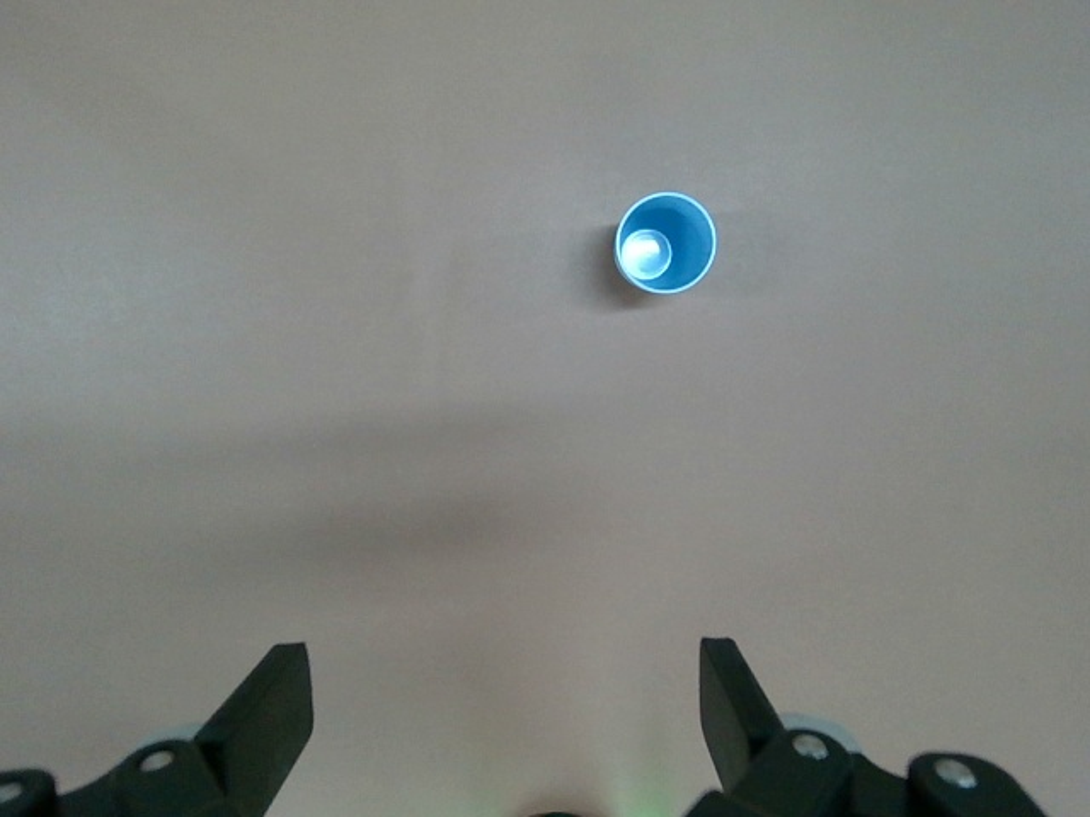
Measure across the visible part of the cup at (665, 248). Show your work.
Actual span ≈ 8.4 cm
Endpoints: (665, 193), (665, 293)
Span in the image = 293 − 193 = 100 px
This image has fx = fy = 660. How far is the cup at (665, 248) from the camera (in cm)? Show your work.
Depth = focal length × actual span / span in the image = 660 × 8.4 / 100 = 55.4 cm
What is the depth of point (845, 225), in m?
0.610
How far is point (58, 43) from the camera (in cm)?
58.6
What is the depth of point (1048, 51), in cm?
58.7
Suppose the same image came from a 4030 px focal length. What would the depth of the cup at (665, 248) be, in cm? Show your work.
Depth = focal length × actual span / span in the image = 4030 × 8.4 / 100 = 338.5 cm
